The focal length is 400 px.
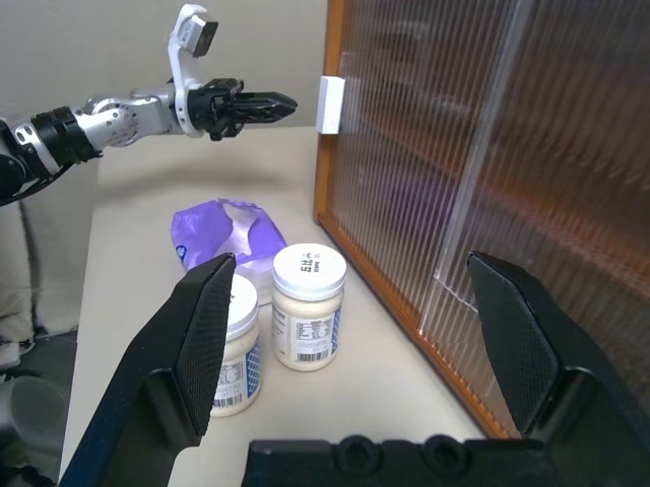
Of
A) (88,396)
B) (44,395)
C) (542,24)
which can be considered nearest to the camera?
(542,24)

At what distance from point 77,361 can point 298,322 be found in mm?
182

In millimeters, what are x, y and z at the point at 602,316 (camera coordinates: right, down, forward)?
(145, 38, 203)

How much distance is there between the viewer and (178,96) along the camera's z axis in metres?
0.427

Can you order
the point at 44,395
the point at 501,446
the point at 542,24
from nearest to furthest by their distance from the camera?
the point at 501,446 < the point at 542,24 < the point at 44,395

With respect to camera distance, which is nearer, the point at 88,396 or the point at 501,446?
the point at 501,446

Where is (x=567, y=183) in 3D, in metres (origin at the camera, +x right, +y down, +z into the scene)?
(0.130, -0.031, 0.208)

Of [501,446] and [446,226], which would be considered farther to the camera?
[446,226]

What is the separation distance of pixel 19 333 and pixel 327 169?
3.800 ft

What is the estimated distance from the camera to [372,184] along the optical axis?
0.390 metres

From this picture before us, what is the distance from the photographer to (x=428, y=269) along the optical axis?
0.328 meters

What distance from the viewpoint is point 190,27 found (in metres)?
0.387

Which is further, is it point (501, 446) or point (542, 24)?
point (542, 24)

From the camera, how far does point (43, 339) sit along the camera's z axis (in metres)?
1.207

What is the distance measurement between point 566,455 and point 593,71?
0.188m

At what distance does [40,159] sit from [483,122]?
417 millimetres

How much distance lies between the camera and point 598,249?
19.9 cm

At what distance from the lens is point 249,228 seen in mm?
384

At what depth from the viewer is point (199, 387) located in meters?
0.077

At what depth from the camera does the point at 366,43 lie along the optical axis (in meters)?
0.361

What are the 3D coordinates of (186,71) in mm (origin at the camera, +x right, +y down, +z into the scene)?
(-138, -177, 414)

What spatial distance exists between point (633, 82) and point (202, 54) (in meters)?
0.376

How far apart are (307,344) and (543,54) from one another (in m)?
0.241
